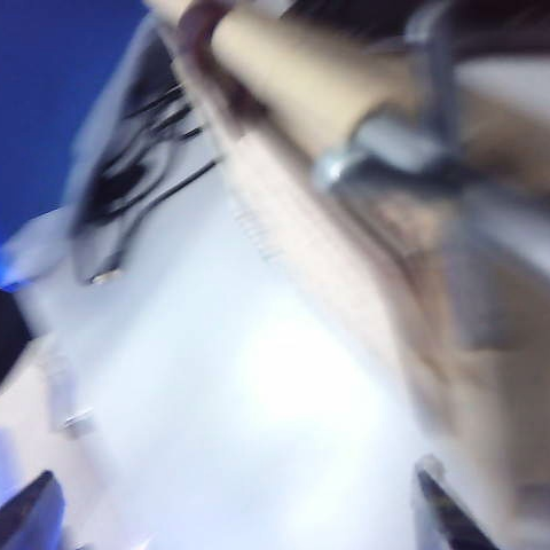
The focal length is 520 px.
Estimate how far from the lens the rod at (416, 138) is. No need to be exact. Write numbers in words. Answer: Nine centimetres
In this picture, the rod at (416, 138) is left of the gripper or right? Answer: Right
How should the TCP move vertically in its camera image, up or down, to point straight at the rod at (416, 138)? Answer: Up
